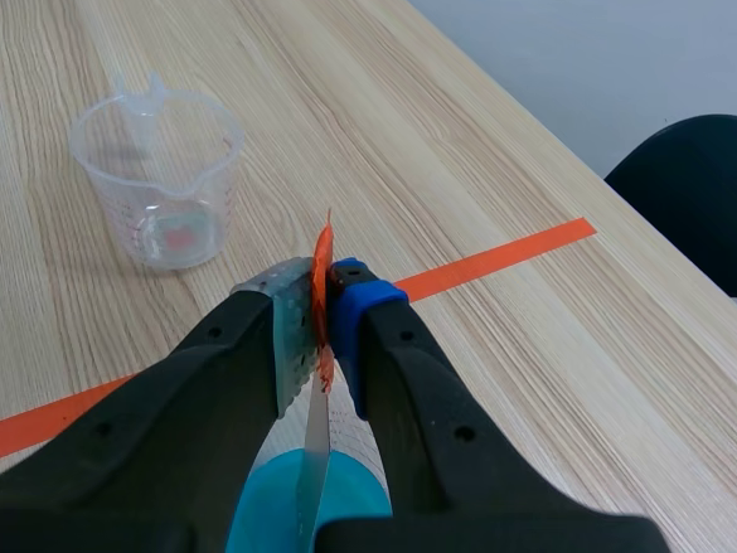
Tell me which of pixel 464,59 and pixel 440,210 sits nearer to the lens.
pixel 440,210

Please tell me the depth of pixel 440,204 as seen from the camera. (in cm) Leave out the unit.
42.0

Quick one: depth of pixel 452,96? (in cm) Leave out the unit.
52.6

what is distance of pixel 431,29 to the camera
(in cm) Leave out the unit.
61.1

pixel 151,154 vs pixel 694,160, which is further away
pixel 694,160

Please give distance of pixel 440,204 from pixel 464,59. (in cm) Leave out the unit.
25.7

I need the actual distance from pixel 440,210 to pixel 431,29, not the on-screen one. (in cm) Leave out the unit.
32.2

